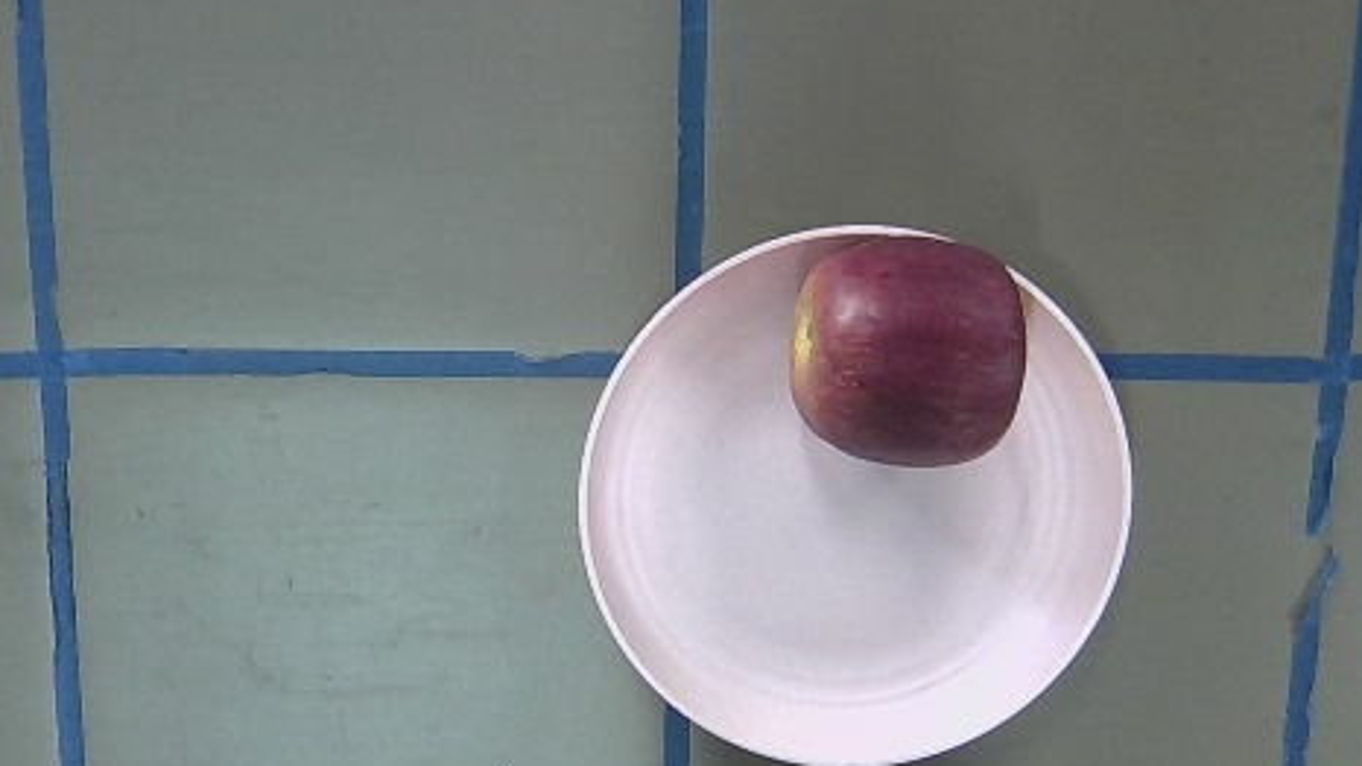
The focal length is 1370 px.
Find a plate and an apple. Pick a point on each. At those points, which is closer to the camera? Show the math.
Plate: pixel (854, 638), depth ≈ 52.3 cm
Apple: pixel (904, 349), depth ≈ 42.9 cm
Comparison: 42.9 < 52.3
Closer: apple
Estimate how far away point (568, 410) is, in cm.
51.6
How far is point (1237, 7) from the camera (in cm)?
48.5
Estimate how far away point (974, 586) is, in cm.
51.9
